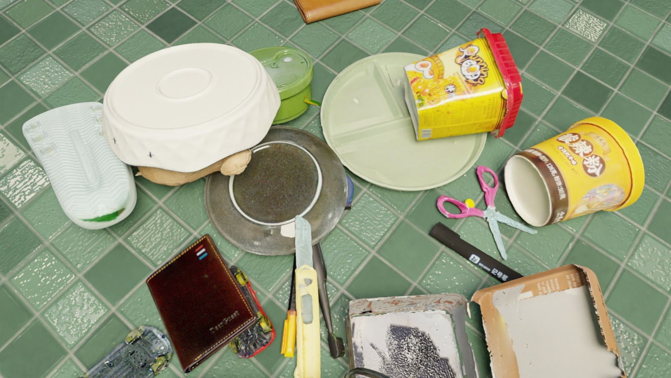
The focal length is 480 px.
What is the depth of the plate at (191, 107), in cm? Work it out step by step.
Edges: (102, 105), (280, 105)
Real size parallel to the image plane ≈ 20.3 cm
Size in the image = 280 − 102 = 178 px
Depth = focal length × real size / size in the image = 480 × 20.3 / 178 = 54.7 cm
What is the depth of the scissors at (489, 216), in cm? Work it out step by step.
Edges: (479, 165), (533, 233)
Real size parallel to the image plane ≈ 11.2 cm
Size in the image = √((533 − 479)² + (233 − 165)²) = 87 px
Depth = focal length × real size / size in the image = 480 × 11.2 / 87 = 61.8 cm
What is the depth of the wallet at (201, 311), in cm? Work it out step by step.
Edges: (170, 260), (221, 348)
Real size parallel to the image plane ≈ 11.4 cm
Size in the image = √((221 − 170)² + (348 − 260)²) = 102 px
Depth = focal length × real size / size in the image = 480 × 11.4 / 102 = 53.6 cm
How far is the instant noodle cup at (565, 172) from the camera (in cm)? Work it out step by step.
Edges: (508, 196), (638, 151)
Real size parallel to the image plane ≈ 16.9 cm
Size in the image = √((638 − 508)² + (196 − 151)²) = 138 px
Depth = focal length × real size / size in the image = 480 × 16.9 / 138 = 58.8 cm
